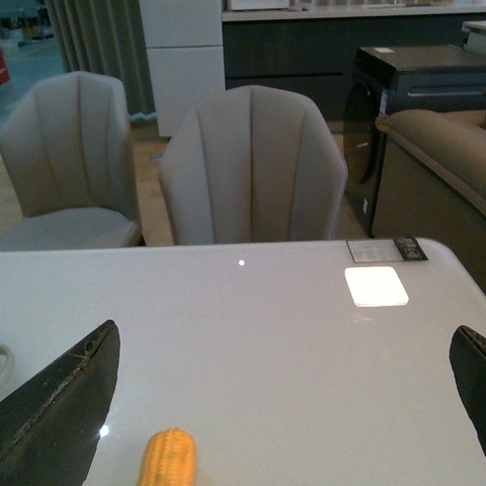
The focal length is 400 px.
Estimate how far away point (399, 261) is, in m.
0.743
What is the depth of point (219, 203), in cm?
111.8
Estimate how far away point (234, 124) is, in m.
1.046
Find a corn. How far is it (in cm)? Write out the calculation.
Location: (168, 465)
Opposite edges: (143, 457), (195, 457)
Apparent size = 195 - 143 = 52 px
True size: about 4.8 cm
Distance = focal length * true size / apparent size = 400 * 4.8 / 52 = 36.9 cm
